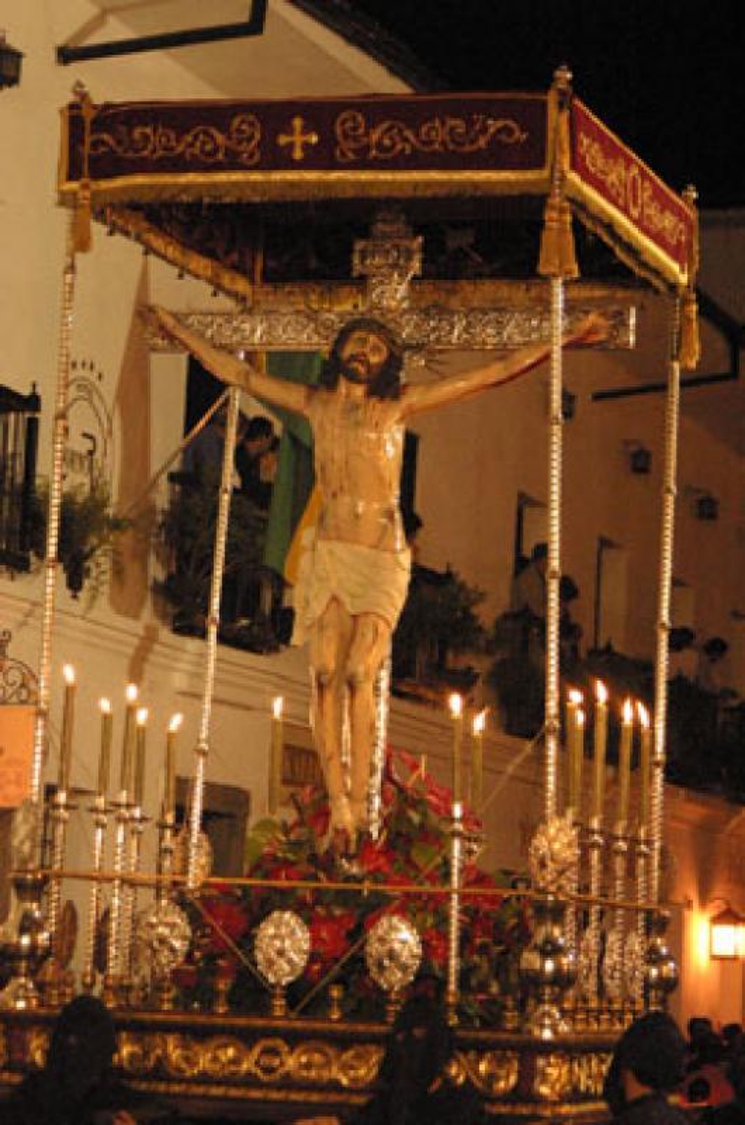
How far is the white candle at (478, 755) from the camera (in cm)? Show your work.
Edges: (479, 709), (479, 815)
Physical span ≈ 40.3 cm
Span in the image = 815 - 709 = 106 px
Focal length ≈ 3100 px
Distance = focal length * physical span / span in the image = 3100 * 40.3 / 106 = 1178.6 cm
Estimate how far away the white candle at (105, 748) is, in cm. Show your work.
Edges: (106, 698), (103, 799)
Physical span ≈ 37.7 cm
Span in the image = sqrt((106 - 103)^2 + (799 - 698)^2) = 101 px
Distance = focal length * physical span / span in the image = 3100 * 37.7 / 101 = 1157.1 cm
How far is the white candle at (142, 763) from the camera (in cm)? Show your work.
Edges: (143, 707), (137, 807)
Physical span ≈ 38.4 cm
Span in the image = sqrt((143 - 137)^2 + (807 - 707)^2) = 100 px
Distance = focal length * physical span / span in the image = 3100 * 38.4 / 100 = 1190.4 cm
